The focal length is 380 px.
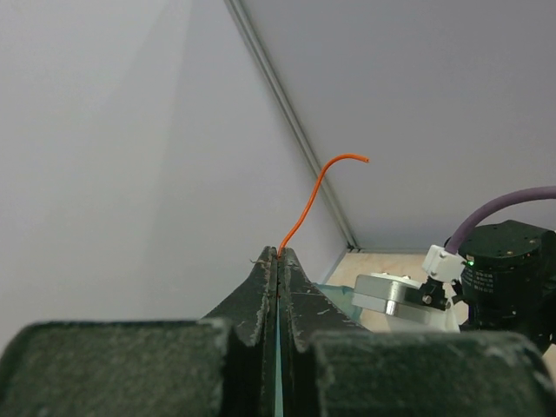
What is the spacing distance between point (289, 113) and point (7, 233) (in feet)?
2.375

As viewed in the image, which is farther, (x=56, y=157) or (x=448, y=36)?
(x=448, y=36)

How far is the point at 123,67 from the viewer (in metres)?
0.741

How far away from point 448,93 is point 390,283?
0.662m

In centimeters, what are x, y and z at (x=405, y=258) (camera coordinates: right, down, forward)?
(34.9, 13.7, 102.6)

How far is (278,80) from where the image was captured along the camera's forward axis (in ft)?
3.375

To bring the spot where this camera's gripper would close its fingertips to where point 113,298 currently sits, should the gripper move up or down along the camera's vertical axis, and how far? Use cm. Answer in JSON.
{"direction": "down", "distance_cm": 14.9}

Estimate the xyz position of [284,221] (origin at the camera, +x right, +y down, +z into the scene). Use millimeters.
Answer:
(18, 35, 1038)

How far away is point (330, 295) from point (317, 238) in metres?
1.042

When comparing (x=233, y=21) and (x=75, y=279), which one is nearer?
(x=75, y=279)

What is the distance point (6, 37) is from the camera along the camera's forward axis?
0.604 m

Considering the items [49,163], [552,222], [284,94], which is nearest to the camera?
[49,163]

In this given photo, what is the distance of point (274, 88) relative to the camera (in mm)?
1028

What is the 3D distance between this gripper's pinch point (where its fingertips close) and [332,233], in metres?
1.048

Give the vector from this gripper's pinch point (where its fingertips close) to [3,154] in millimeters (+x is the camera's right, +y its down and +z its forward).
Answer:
(-438, -106, 444)

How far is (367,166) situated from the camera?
102.4cm

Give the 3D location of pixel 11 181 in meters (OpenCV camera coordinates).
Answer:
(-0.428, -0.044, 0.597)

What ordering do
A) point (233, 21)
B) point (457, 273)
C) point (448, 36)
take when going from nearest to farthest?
point (457, 273), point (448, 36), point (233, 21)

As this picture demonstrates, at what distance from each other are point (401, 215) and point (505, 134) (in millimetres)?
352

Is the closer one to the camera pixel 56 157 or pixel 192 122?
pixel 56 157

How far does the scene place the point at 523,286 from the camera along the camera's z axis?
0.886ft

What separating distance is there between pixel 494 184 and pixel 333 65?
46.8 cm

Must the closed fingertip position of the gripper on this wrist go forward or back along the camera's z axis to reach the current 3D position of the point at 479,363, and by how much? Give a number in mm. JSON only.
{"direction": "back", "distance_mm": 117}

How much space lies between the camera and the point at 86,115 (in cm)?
68.5

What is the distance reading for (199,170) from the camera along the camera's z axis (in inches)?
33.55

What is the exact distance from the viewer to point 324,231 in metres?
1.154

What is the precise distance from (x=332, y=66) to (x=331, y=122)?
152mm
